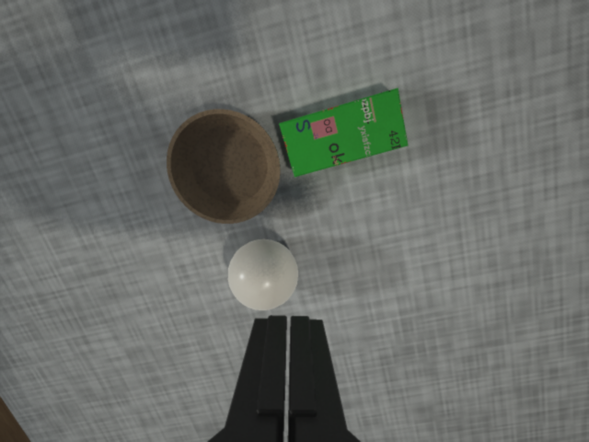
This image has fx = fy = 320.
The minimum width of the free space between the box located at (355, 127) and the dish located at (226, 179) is 5 millimetres.
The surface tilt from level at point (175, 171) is 75 deg.
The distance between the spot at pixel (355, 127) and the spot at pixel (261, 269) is 87 millimetres.
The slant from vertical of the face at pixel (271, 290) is 70 deg.
